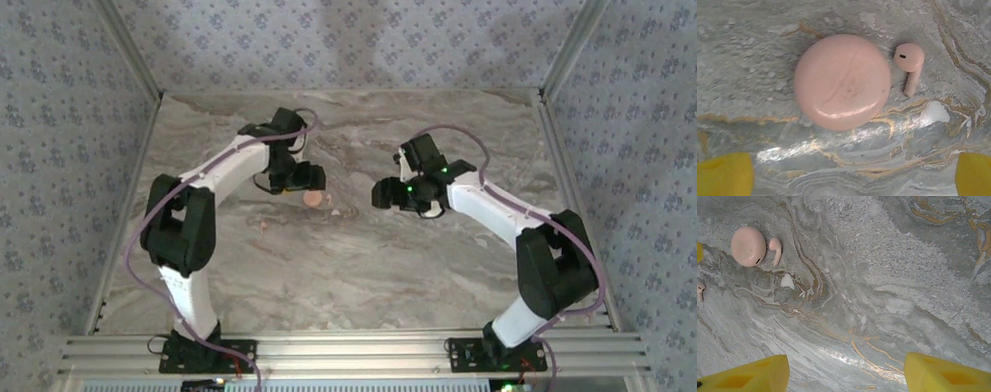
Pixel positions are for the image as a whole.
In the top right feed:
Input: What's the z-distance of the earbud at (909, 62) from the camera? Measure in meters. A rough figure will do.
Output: roughly 0.15 meters
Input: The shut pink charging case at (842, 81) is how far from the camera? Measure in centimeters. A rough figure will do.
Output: roughly 13 centimeters
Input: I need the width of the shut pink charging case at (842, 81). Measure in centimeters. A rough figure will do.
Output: roughly 5 centimeters
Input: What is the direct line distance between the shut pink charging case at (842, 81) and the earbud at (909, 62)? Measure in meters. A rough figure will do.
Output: roughly 0.04 meters
